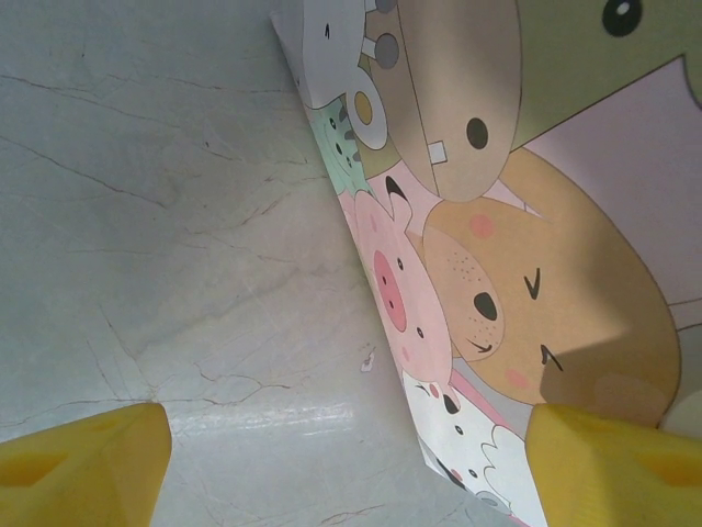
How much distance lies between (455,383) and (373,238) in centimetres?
5.6

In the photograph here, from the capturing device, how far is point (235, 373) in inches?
6.36

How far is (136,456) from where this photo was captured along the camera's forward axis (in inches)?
3.14

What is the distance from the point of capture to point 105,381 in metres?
0.141

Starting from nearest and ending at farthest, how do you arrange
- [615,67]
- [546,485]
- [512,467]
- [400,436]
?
[615,67], [546,485], [512,467], [400,436]

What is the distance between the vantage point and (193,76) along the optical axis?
14.5 centimetres

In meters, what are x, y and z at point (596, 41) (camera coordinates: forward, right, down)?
(0.061, 0.036, -0.032)

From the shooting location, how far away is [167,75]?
14.1 centimetres

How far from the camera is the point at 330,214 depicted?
0.574 ft

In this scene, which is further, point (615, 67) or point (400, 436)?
point (400, 436)

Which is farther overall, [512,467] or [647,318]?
[512,467]

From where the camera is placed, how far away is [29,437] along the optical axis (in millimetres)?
73

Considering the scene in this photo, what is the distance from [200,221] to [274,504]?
11.8 centimetres

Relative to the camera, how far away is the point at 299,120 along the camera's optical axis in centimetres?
16.5

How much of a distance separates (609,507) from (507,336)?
0.144 feet

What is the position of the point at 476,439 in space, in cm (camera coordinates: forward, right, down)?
(14.0, 4.3, 5.7)

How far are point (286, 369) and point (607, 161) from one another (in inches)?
5.37

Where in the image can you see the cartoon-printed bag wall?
[494, 220]
